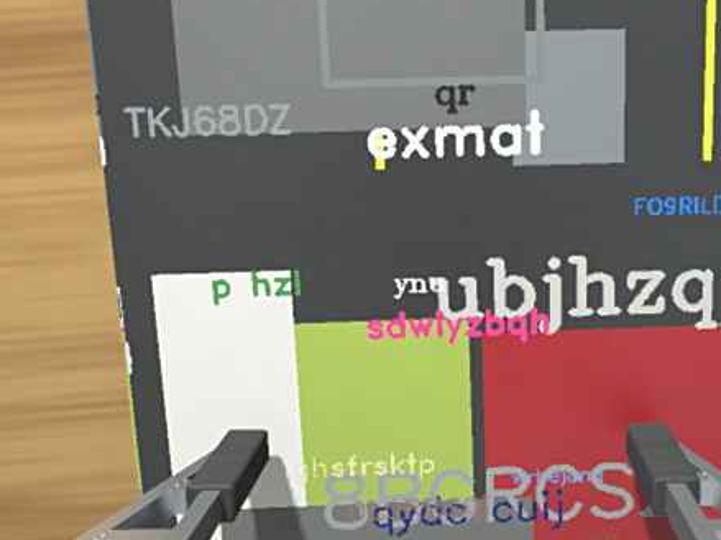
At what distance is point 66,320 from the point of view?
0.172 metres

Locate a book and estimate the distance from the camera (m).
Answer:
(459,225), 0.146 m

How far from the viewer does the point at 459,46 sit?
0.138m

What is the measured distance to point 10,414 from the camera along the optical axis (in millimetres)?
179

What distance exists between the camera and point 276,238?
0.151 meters
